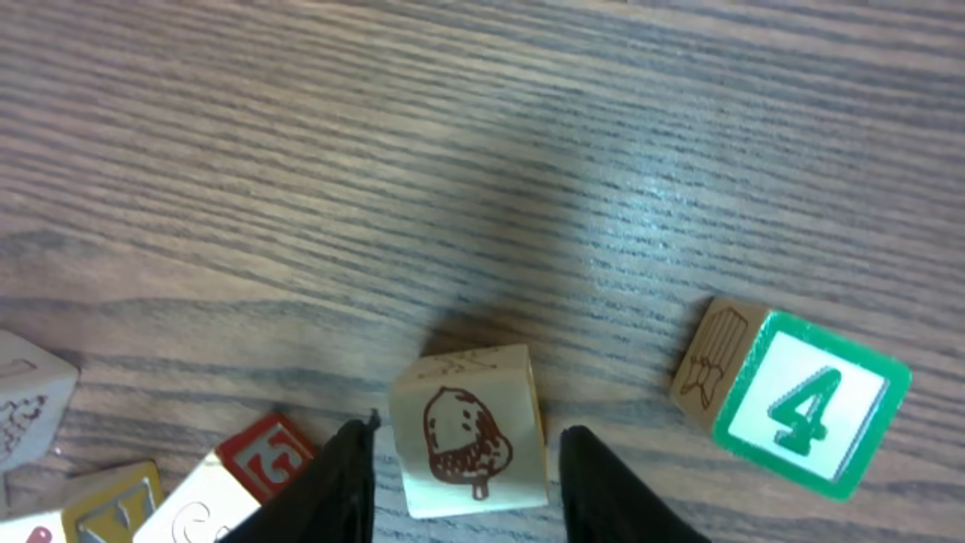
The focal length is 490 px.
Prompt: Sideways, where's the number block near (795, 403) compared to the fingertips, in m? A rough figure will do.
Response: right 0.06 metres

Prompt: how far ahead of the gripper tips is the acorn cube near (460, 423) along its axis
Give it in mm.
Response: 7 millimetres

